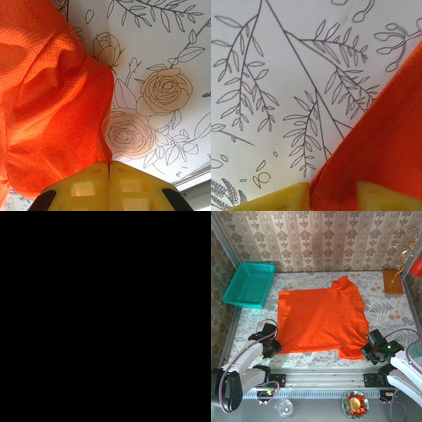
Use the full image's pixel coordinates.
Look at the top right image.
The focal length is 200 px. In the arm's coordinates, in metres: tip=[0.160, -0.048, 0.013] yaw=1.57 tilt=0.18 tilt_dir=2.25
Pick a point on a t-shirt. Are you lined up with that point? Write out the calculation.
T-shirt: pixel (417, 124)
Spot straight below the gripper: (332, 189)
Error right in the picture ~ 0.040 m
Error up in the picture ~ 0.031 m
Picture right, in the arm's axes = (cos(yaw), sin(yaw)) = (cos(1.57), sin(1.57)) = (0.001, 1.000)
Picture up, in the arm's axes = (-sin(yaw), cos(yaw)) = (-1.000, 0.001)
Move = error right * picture right + error up * picture up = 0.040 * (0.001, 1.000) + 0.031 * (-1.000, 0.001) = (-0.031, 0.040) m
Target = tip + move = (0.160, -0.048) + (-0.031, 0.040) = (0.129, -0.008) m
Distance to move = sqrt((-0.031)**2 + 0.040**2) = 0.051 m
Lined up (within 0.02 m)? 0.051 >= 0.02, so no
